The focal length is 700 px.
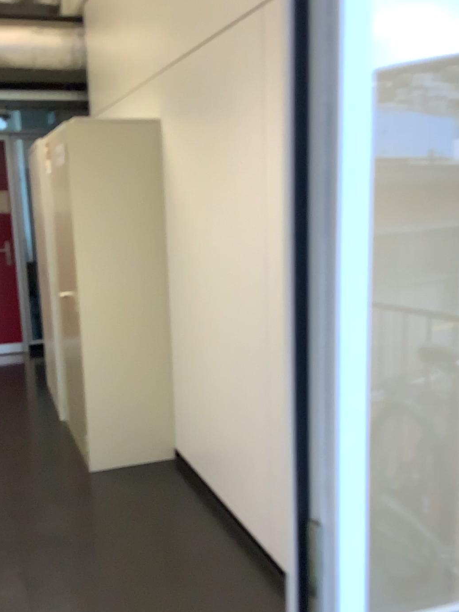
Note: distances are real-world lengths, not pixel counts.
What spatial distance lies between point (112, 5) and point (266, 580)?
3.86m

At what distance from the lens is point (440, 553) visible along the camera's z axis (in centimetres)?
173

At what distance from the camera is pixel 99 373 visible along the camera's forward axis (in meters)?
3.81

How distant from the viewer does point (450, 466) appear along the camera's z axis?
5.51ft

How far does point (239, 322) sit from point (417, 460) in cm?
126

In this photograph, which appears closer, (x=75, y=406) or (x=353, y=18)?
(x=353, y=18)

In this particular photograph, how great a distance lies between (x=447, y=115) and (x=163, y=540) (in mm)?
2198

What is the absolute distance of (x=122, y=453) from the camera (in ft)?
12.9

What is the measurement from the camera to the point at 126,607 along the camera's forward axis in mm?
2526

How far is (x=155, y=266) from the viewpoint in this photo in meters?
3.89

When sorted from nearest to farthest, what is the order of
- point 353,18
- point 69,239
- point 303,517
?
point 353,18 → point 303,517 → point 69,239

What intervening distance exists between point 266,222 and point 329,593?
1.99 metres

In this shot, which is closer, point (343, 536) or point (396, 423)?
point (343, 536)

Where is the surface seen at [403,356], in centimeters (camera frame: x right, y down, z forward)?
(46, 13, 186)

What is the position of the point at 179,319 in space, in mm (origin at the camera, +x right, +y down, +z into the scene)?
(-276, 76, 3842)

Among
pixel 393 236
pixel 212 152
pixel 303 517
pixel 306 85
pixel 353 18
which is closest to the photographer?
pixel 353 18

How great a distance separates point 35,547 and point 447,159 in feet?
7.76

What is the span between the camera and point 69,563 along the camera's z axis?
285cm

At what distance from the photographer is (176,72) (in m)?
3.51

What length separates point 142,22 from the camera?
13.4 ft

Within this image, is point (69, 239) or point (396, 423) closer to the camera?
point (396, 423)

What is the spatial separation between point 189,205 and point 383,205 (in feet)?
5.69

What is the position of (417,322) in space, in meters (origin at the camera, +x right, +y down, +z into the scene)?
(0.48, 0.04, 1.79)
